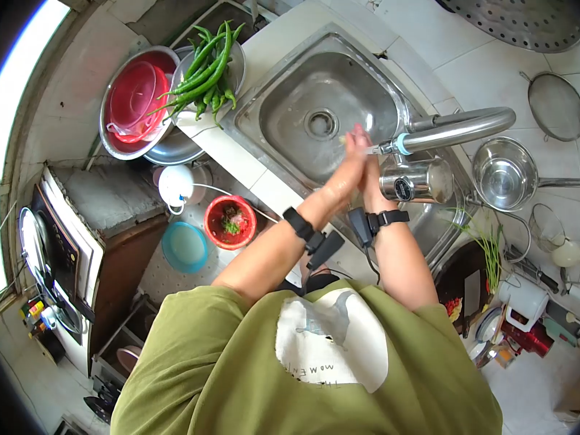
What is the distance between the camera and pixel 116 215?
29.66 inches

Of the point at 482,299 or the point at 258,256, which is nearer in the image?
the point at 258,256

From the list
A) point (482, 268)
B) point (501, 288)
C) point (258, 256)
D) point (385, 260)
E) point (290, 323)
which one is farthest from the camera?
point (501, 288)

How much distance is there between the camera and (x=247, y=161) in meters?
0.486

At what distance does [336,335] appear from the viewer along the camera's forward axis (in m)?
0.238

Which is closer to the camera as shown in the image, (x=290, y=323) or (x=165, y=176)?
(x=290, y=323)

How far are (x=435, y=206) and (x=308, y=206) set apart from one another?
1.860 feet

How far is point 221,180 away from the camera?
129.7 cm

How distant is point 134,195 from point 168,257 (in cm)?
53.6

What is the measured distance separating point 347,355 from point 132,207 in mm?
1082

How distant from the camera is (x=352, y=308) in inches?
11.52

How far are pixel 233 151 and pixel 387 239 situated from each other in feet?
1.220

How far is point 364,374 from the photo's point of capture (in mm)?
178

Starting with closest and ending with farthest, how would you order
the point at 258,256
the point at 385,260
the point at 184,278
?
the point at 258,256, the point at 385,260, the point at 184,278

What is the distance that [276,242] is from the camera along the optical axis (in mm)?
331

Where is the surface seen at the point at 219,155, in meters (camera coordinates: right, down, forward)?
(-0.165, -0.143, 0.481)

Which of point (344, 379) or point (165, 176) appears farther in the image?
point (165, 176)

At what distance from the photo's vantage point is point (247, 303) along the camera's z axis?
0.282m

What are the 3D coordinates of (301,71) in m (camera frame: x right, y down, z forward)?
(0.025, -0.403, 0.520)

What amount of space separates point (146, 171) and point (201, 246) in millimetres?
620

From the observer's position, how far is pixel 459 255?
54.9 cm

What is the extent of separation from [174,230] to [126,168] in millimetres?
492

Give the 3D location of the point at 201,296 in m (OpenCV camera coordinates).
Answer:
(-0.118, 0.104, 0.266)
